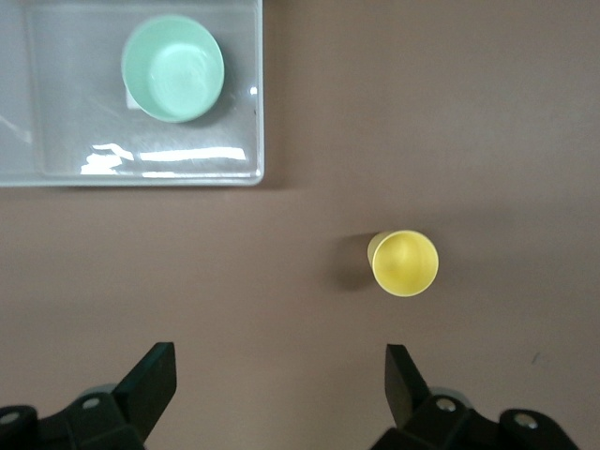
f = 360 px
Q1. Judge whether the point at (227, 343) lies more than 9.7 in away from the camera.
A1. Yep.

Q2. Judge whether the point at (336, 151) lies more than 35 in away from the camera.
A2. Nope.

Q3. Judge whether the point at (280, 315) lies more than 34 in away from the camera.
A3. Nope.

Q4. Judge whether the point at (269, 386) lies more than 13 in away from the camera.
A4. Yep.

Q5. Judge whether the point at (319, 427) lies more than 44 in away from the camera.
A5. Nope.

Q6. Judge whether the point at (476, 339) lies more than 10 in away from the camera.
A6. Yep.

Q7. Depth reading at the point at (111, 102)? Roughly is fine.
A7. Around 18 in.

